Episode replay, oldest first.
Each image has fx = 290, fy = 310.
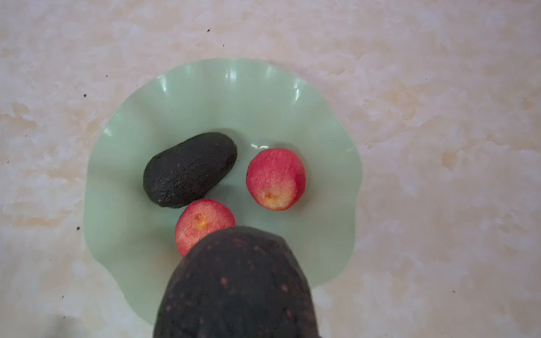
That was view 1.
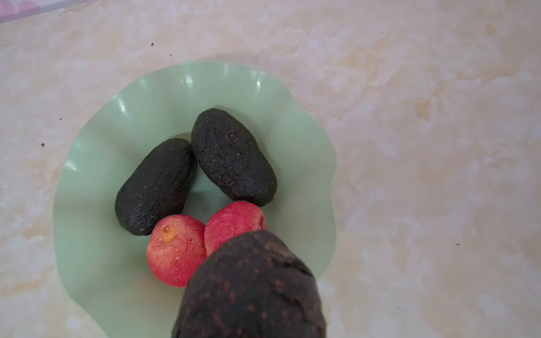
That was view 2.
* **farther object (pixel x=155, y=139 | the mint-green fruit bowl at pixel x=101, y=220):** Pixel x=155, y=139.
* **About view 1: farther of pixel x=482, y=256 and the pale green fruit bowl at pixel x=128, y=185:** Pixel x=482, y=256.
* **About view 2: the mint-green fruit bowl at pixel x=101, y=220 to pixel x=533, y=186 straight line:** 37.2 centimeters.
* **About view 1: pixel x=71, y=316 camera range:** 23.2 centimeters.
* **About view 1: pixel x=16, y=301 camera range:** 23.2 centimeters.
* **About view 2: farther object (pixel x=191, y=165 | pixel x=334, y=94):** Pixel x=334, y=94.
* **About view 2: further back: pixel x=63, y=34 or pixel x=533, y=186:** Pixel x=63, y=34.
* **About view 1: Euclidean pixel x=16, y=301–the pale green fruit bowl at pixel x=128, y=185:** 15.1 centimeters.
